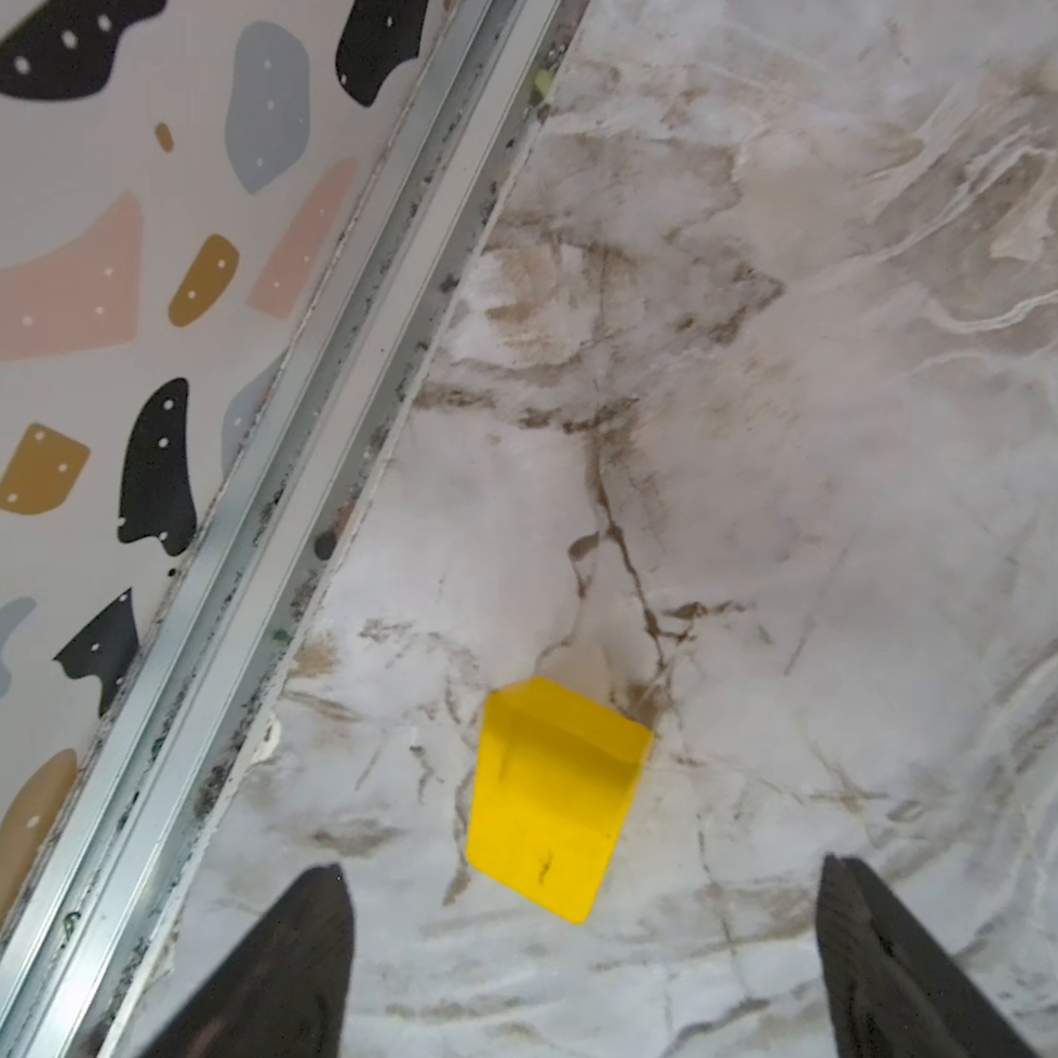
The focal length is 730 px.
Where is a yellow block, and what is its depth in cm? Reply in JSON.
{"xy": [561, 752], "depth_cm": 12.6}
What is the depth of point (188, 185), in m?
0.185
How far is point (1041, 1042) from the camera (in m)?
0.141
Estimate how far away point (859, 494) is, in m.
0.161
